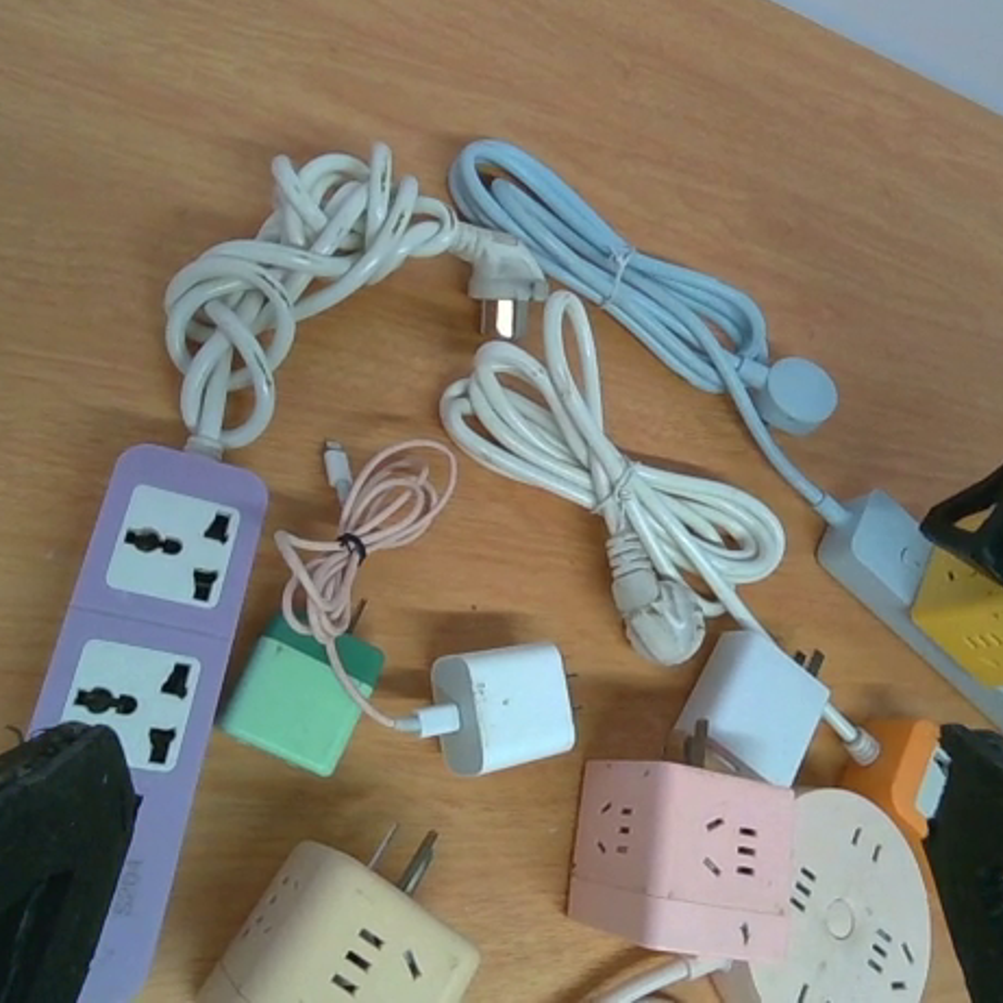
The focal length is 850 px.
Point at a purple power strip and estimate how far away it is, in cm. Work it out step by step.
Pixel: (142, 653)
Endpoints: (41, 703), (205, 744)
Size in pixels = sqrt((205 - 41)**2 + (744 - 703)**2) = 169 px
True size ~ 4.7 cm
Depth = focal length * true size / size in pixels = 850 * 4.7 / 169 = 23.6 cm
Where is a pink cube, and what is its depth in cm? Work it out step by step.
Pixel: (684, 849)
Endpoints: (575, 845), (791, 872)
Size in pixels = sqrt((791 - 575)**2 + (872 - 845)**2) = 218 px
True size ~ 7.8 cm
Depth = focal length * true size / size in pixels = 850 * 7.8 / 218 = 30.4 cm
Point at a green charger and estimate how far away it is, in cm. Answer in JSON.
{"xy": [292, 710], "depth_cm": 27.3}
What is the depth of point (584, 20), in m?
0.466
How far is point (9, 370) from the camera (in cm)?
28.9
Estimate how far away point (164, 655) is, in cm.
25.7
